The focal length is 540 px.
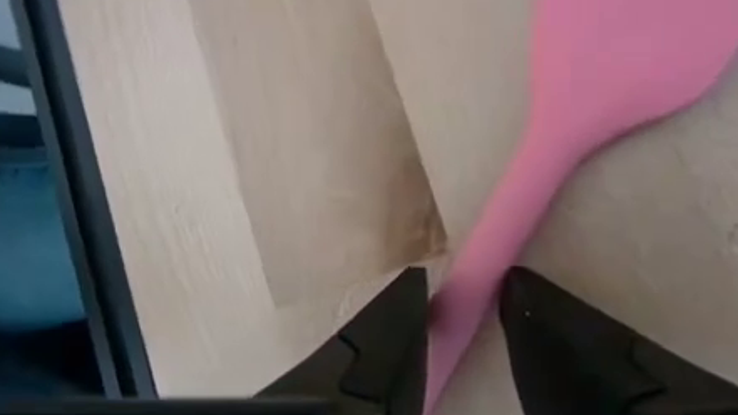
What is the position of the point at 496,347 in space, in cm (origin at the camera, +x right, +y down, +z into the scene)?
(2.4, 2.6, 10.1)

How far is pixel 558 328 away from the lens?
7.6cm

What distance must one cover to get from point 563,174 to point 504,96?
18 millimetres

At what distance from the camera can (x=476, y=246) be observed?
10.1 cm

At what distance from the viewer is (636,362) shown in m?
0.064

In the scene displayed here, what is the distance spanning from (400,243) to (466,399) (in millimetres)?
34

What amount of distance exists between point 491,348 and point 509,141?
39mm

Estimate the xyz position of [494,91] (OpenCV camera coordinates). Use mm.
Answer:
(23, -21, 96)

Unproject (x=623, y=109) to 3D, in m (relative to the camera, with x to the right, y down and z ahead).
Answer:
(0.037, -0.014, 0.075)

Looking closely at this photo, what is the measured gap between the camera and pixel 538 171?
0.091 meters

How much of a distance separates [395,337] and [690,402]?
0.036 m

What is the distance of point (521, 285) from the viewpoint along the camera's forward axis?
3.62 inches

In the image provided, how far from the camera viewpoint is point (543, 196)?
0.302ft

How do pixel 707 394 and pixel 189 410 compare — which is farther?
pixel 707 394

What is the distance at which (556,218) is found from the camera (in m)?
0.093

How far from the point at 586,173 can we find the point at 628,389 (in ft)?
0.128

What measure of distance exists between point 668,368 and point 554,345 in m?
0.017

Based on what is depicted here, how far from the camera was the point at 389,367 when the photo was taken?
0.216 ft

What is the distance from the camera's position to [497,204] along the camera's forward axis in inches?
3.84
